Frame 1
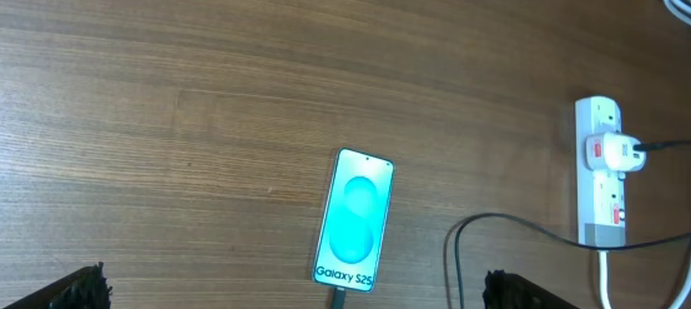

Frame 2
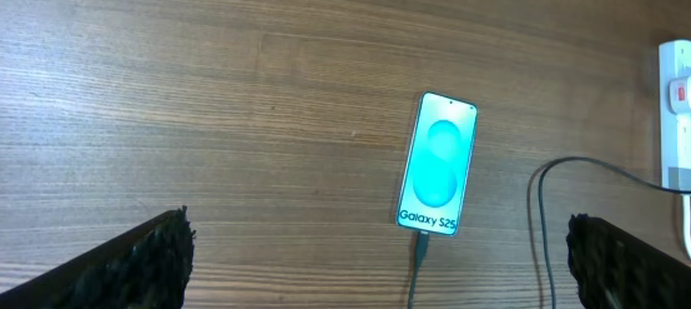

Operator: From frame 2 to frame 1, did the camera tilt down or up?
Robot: up
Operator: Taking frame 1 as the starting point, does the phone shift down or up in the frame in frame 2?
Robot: up
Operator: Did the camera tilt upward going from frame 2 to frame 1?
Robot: yes
